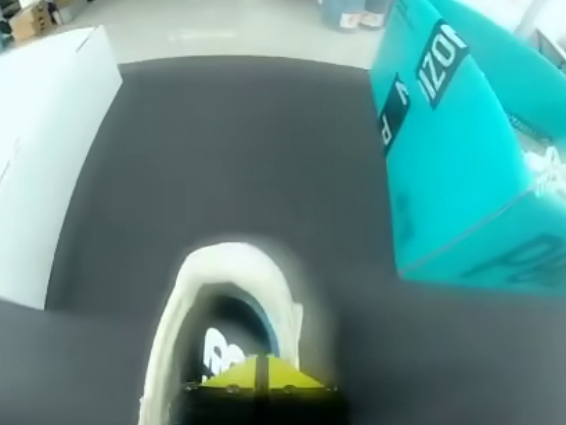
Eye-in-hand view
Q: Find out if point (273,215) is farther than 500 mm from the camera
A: No
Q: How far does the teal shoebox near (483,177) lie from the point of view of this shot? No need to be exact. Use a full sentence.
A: The teal shoebox near (483,177) appears at a camera distance of 136 mm.
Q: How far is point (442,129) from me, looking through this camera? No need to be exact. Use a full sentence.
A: Point (442,129) has a depth from the camera of 182 mm.
